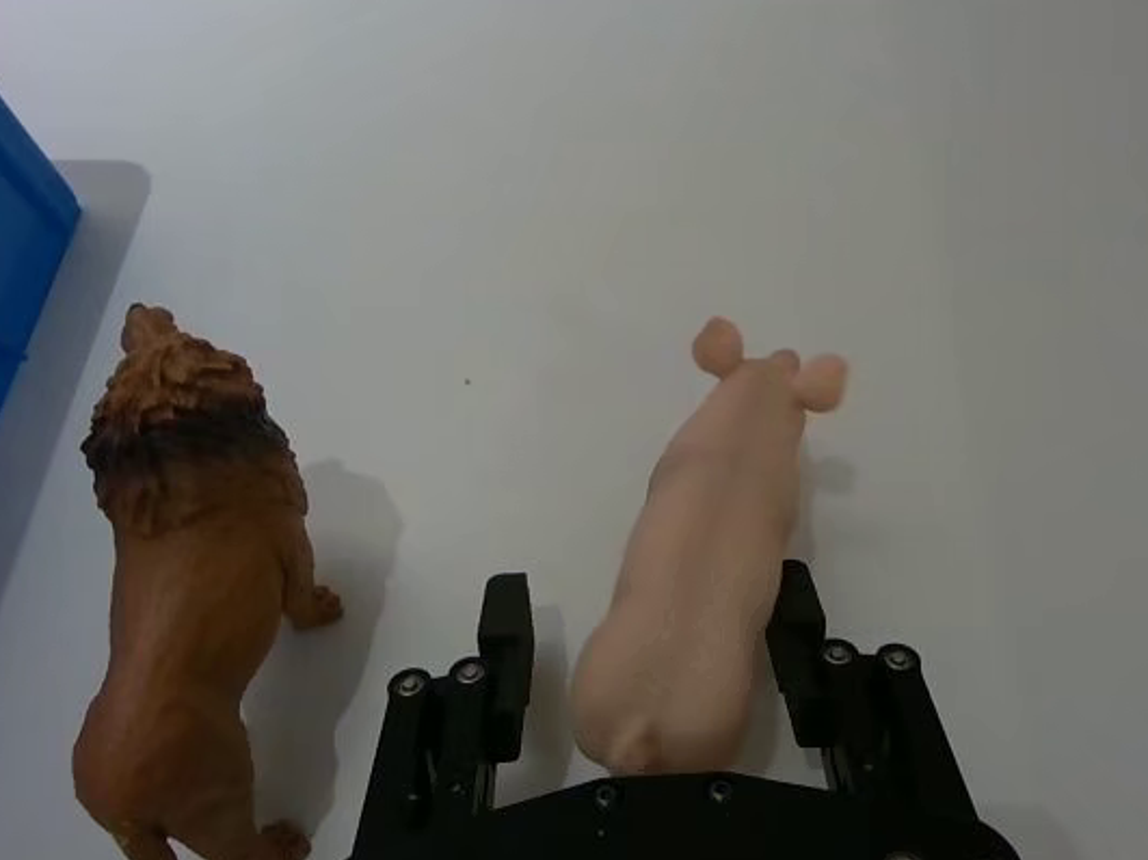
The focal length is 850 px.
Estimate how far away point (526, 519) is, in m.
0.20
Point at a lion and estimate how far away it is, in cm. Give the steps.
Pixel: (197, 476)
Endpoints: (202, 857), (217, 348)
Apparent size = sqrt((217 - 202)^2 + (857 - 348)^2) = 509 px
Physical size: about 8.6 cm
Depth = focal length * physical size / apparent size = 850 * 8.6 / 509 = 14.4 cm
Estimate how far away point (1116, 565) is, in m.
0.19
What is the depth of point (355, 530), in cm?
20.1
